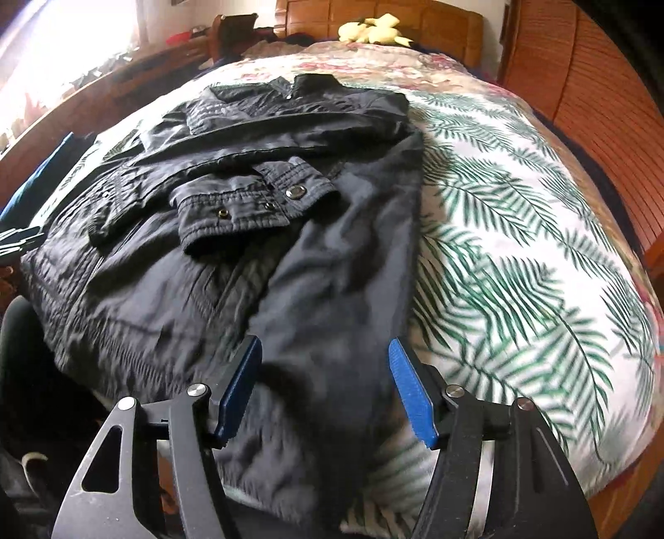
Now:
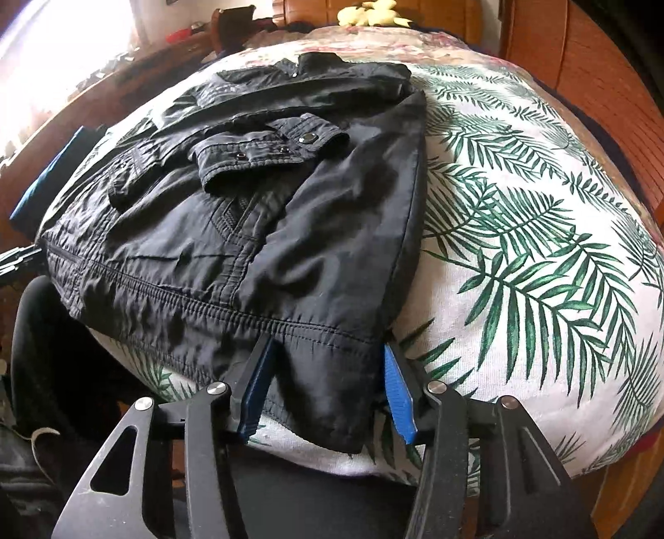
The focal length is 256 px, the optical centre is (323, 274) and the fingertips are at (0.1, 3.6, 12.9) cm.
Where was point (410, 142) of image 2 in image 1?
[405, 204]
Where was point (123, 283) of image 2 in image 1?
[106, 345]
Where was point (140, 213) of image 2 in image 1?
[120, 268]
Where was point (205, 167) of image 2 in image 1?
[185, 225]
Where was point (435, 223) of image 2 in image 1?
[421, 308]
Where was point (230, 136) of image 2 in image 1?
[214, 181]
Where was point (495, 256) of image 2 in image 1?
[478, 341]
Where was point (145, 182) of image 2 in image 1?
[126, 224]
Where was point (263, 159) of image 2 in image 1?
[246, 219]
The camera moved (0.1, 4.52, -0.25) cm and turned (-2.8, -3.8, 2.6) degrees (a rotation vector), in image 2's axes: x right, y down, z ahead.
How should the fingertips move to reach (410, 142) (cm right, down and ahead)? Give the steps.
In image 1: (405, 204)
Lens distortion: too large to triangulate
Depth by eye ~ 19.6 cm
Right of the camera ~ 7.7 cm
Down from the camera ~ -11.7 cm
From the fingertips = (right, down, depth) - fingertips = (7.7, -11.7, 19.6) - (0.1, 3.6, 12.9) = (7.6, -15.3, 6.7) cm
Would the fingertips close on that exact spot? no
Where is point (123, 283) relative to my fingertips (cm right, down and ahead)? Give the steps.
In image 1: (106, 345)
Lens distortion: too large to triangulate
Depth by eye ~ 14.4 cm
Right of the camera ~ -14.6 cm
Down from the camera ~ 0.6 cm
From the fingertips = (right, down, depth) - fingertips = (-14.6, 0.6, 14.4) - (0.1, 3.6, 12.9) = (-14.7, -3.0, 1.5) cm
Would the fingertips close on that exact spot? no
